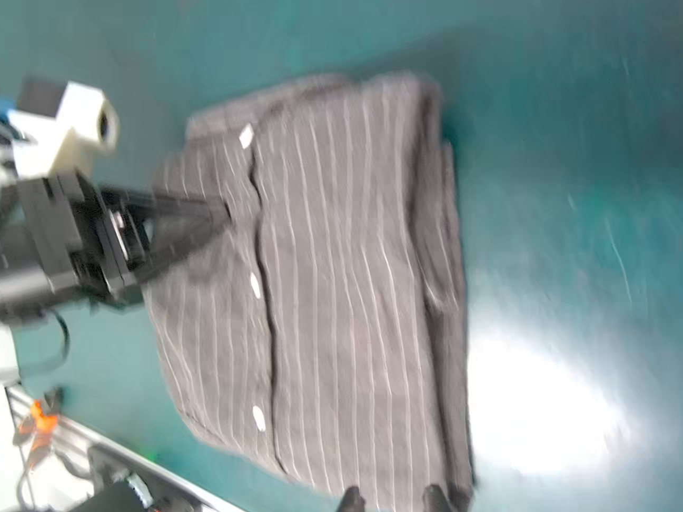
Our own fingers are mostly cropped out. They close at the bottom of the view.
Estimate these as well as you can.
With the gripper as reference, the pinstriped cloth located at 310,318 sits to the left.
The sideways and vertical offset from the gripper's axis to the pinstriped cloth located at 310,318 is 42 millimetres to the left and 21 millimetres down.
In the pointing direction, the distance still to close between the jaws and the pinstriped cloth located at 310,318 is 138 millimetres.
